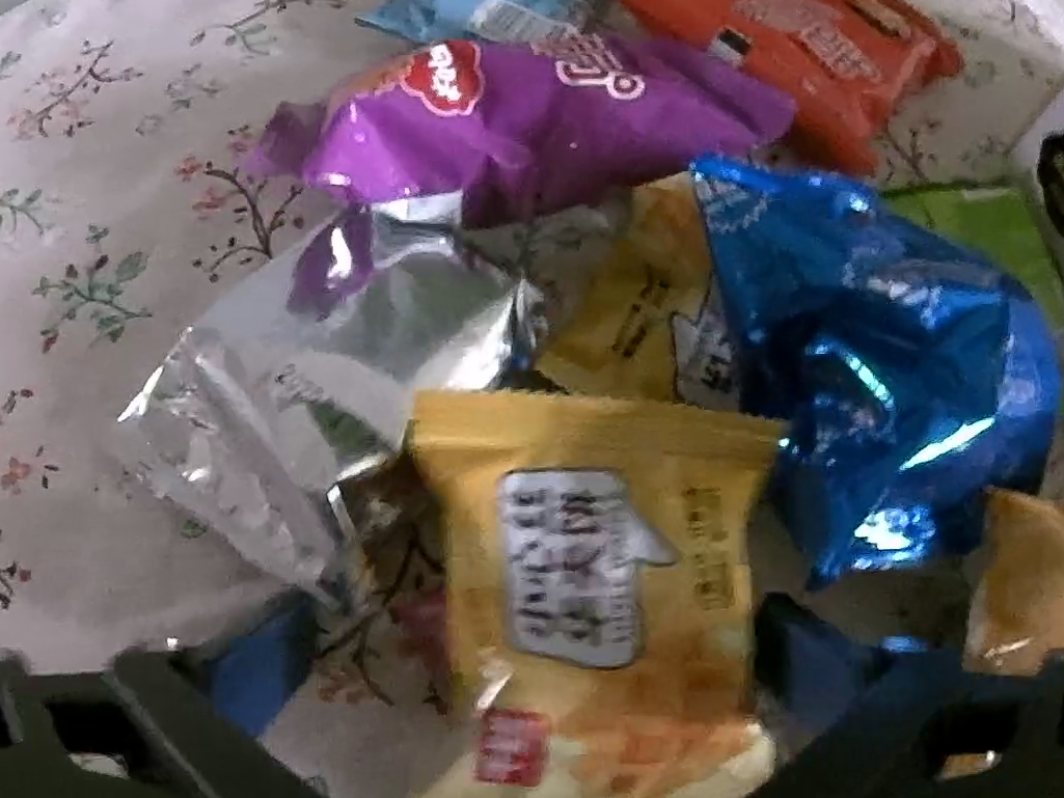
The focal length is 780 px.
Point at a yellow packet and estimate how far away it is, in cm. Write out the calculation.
Position in the image: (599, 554)
Edges: (448, 602), (751, 611)
Size in the image = √((751 - 448)² + (611 - 602)²) = 303 px
Real size ≈ 5.2 cm
Depth = focal length × real size / size in the image = 780 × 5.2 / 303 = 13.4 cm
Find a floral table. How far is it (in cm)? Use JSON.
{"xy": [28, 264], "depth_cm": 18.7}
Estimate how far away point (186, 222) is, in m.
0.194
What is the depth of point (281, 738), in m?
0.144
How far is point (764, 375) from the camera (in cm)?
13.7
